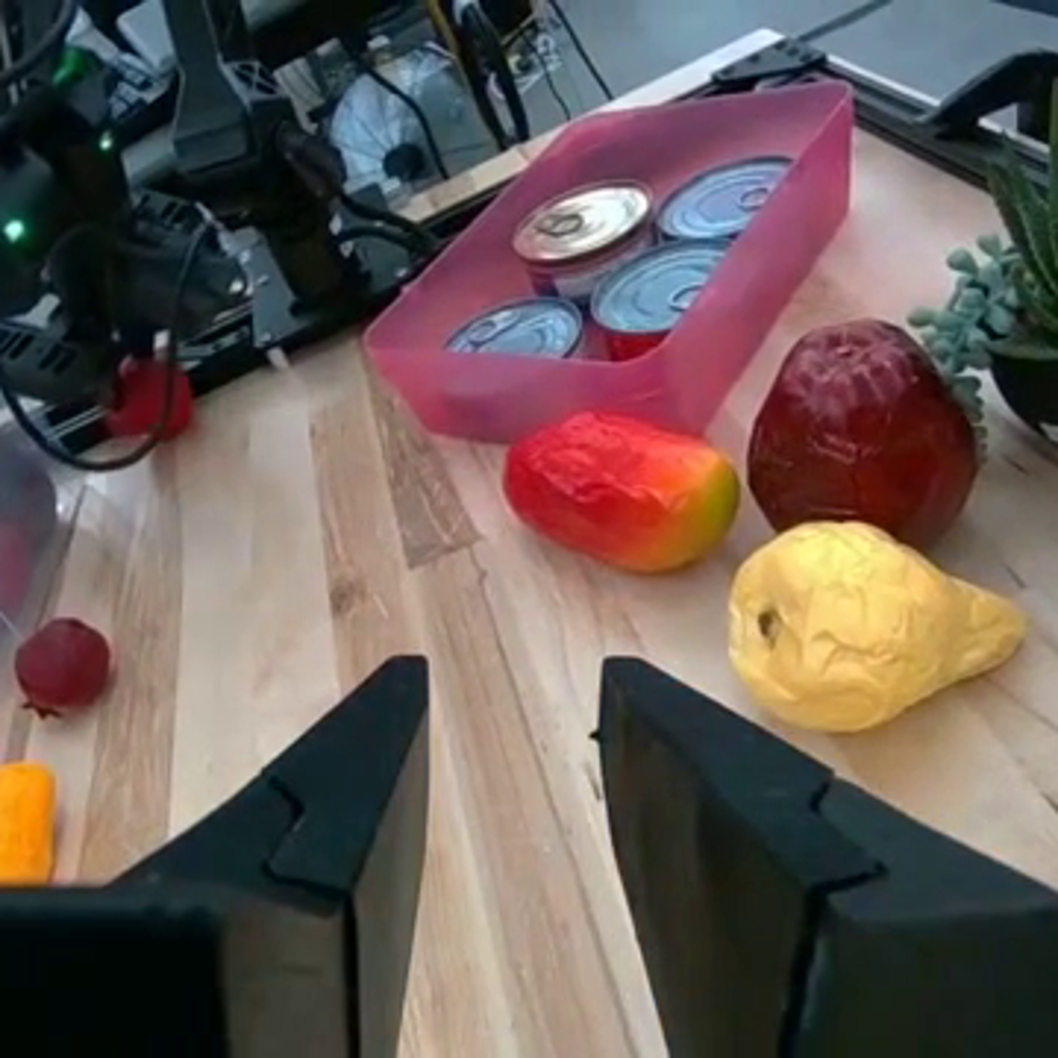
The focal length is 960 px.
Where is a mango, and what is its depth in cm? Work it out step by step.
Pixel: (621, 489)
Edge pixels: (600, 555), (640, 423)
Size in pixels = sqrt((640 - 600)**2 + (555 - 423)**2) = 138 px
Actual size ~ 5.7 cm
Distance from the camera = focal length * actual size / size in pixels = 960 * 5.7 / 138 = 39.7 cm
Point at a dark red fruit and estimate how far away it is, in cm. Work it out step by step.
Pixel: (865, 442)
Edge pixels: (756, 417), (978, 442)
Size in pixels = sqrt((978 - 756)**2 + (442 - 417)**2) = 223 px
Actual size ~ 7.7 cm
Distance from the camera = focal length * actual size / size in pixels = 960 * 7.7 / 223 = 33.1 cm
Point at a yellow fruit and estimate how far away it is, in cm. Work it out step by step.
Pixel: (865, 630)
Edge pixels: (811, 727), (910, 550)
Size in pixels = sqrt((910 - 811)**2 + (727 - 550)**2) = 203 px
Actual size ~ 6.2 cm
Distance from the camera = focal length * actual size / size in pixels = 960 * 6.2 / 203 = 29.3 cm
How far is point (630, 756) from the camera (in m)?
0.093
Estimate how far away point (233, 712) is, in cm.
45.2
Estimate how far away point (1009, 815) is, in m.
0.284
